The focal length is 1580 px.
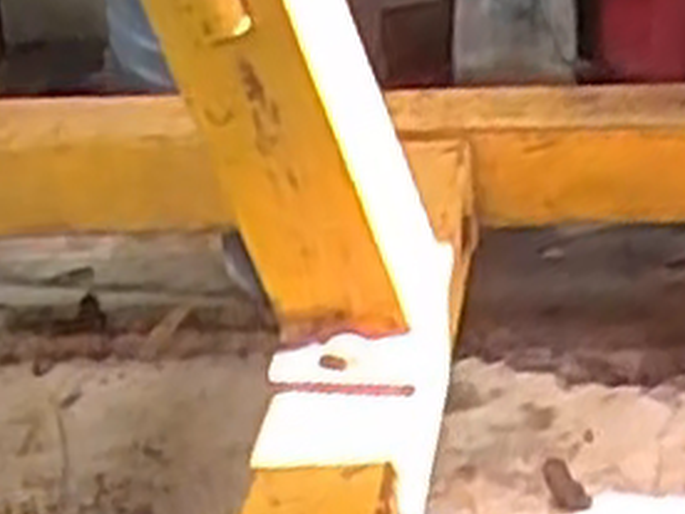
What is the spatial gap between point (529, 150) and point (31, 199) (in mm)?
325

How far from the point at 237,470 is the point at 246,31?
1.285 ft

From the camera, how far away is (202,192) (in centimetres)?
104.6

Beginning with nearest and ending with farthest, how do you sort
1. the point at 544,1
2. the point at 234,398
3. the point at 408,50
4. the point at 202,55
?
the point at 202,55
the point at 234,398
the point at 544,1
the point at 408,50

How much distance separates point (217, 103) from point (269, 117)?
2.6 centimetres

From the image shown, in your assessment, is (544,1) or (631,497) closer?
(631,497)

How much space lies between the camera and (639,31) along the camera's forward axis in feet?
3.697

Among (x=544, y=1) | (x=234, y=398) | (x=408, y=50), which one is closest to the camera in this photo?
(x=234, y=398)

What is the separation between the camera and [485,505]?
37.12 inches

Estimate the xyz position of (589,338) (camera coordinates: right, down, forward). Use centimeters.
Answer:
(16.4, 5.4, 104.5)

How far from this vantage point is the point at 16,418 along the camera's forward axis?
1.043 m

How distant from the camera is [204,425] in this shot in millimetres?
1016

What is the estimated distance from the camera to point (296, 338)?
30.98 inches

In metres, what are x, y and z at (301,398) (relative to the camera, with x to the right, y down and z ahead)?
(-0.019, 0.067, 0.756)

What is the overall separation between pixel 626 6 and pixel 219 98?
48.9cm

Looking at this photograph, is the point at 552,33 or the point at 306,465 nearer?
the point at 306,465

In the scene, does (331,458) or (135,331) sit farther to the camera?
(135,331)

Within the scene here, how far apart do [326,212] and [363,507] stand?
0.148 meters

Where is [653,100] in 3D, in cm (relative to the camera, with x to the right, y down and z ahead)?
(19.2, -9.7, 96.7)

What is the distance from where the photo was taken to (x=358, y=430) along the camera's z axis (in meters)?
0.747

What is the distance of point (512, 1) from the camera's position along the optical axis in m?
1.129

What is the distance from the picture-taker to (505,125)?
96.7 cm

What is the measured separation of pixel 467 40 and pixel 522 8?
54 mm
